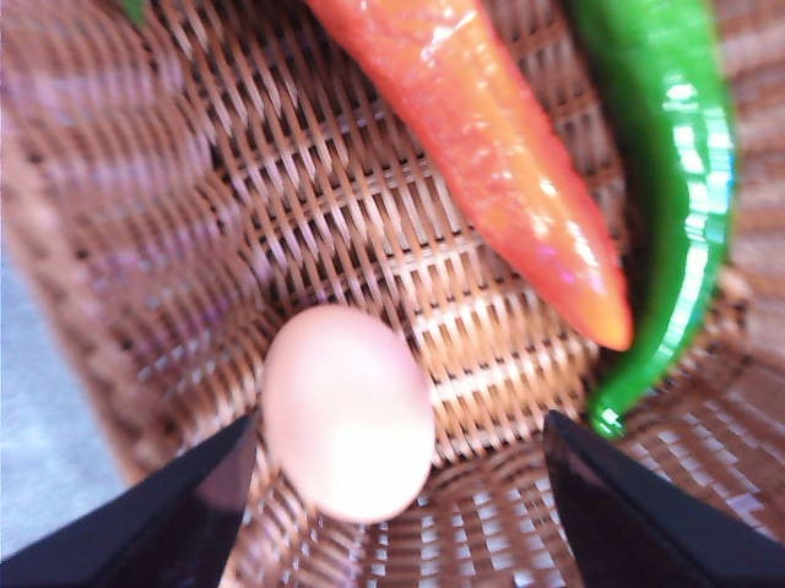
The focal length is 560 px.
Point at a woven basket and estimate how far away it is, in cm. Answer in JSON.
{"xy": [209, 184], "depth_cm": 15.9}
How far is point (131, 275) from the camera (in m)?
0.128
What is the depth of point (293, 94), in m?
0.161
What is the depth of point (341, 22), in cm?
12.8
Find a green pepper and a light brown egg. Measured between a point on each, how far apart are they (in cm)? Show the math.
Green pepper: pixel (653, 48), depth ~ 13.4 cm
Light brown egg: pixel (347, 410), depth ~ 14.1 cm
Offset across the image ~ 11.5 cm
Depth offset = 14.1 - 13.4 = 0.7 cm
Straight-line distance = sqrt(offset across the image**2 + depth offset**2) = sqrt(11.5**2 + 0.7**2) = 11.5 cm
